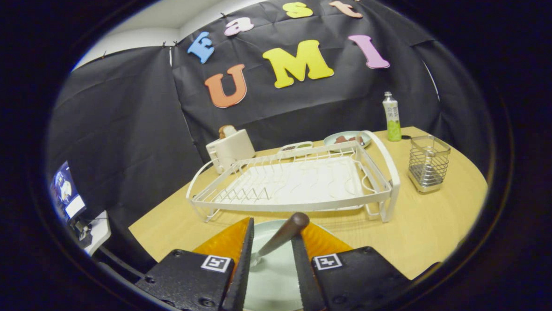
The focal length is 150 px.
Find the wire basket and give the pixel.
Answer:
[428,162]

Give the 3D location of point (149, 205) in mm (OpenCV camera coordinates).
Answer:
(-784, 348, 627)

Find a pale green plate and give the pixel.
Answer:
(271, 281)

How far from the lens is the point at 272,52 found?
684 millimetres

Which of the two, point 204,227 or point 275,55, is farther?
point 275,55

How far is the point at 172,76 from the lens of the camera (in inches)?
32.01

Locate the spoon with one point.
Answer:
(281, 237)

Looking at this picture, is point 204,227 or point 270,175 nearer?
point 204,227

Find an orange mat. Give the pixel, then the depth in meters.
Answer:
(222,242), 0.089 meters

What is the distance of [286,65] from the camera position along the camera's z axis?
70.9 centimetres

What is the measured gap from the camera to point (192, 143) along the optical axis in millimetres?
1000

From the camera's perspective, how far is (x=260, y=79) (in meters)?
0.78

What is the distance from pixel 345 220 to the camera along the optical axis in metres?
0.23

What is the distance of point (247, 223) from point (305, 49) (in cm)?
94.4

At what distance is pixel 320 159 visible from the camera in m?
0.49

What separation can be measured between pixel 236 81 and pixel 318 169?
77.3 cm

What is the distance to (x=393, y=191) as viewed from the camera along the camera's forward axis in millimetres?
156

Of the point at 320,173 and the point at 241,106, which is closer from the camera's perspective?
the point at 320,173

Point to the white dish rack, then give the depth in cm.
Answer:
(290, 204), 21.7 cm

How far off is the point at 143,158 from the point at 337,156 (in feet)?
3.40

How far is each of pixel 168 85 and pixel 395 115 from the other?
4.512 feet

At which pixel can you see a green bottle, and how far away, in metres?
[392,118], 0.409 metres

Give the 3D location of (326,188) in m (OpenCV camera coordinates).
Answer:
(0.122, 0.089, 0.340)
